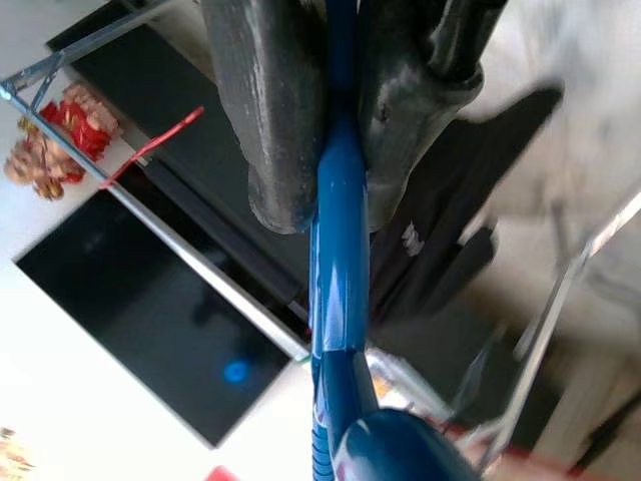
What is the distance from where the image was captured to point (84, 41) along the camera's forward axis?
72.1 centimetres

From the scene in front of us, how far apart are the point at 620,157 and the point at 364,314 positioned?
39.53 inches

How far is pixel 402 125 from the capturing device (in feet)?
0.207

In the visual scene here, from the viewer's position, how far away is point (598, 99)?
0.789m

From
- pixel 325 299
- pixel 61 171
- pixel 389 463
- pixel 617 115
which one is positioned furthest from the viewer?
pixel 61 171

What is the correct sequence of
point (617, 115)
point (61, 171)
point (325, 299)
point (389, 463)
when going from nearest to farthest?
point (389, 463)
point (325, 299)
point (617, 115)
point (61, 171)

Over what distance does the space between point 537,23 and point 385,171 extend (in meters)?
0.915

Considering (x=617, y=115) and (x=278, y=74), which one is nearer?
(x=278, y=74)

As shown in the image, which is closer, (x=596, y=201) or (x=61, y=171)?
(x=596, y=201)

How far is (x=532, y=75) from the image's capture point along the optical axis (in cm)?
83.3

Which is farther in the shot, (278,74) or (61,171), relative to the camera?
(61,171)

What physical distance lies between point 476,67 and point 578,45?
909 millimetres

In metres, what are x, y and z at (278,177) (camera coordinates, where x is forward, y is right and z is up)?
(0.073, -0.007, 0.013)

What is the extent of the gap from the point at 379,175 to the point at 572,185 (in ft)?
3.439

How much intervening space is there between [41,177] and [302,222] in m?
1.454

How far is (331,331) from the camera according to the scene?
7.4 cm

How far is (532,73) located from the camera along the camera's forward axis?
832 mm

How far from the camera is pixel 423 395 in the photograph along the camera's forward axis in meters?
0.886

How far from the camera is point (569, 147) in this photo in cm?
87.8

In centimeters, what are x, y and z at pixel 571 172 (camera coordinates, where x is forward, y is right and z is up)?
(91.1, 58.8, 16.9)

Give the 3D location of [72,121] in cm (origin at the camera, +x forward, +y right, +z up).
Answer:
(114.8, -72.1, 36.2)

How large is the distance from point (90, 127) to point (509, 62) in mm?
1128

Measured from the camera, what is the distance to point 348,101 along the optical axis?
0.068 meters
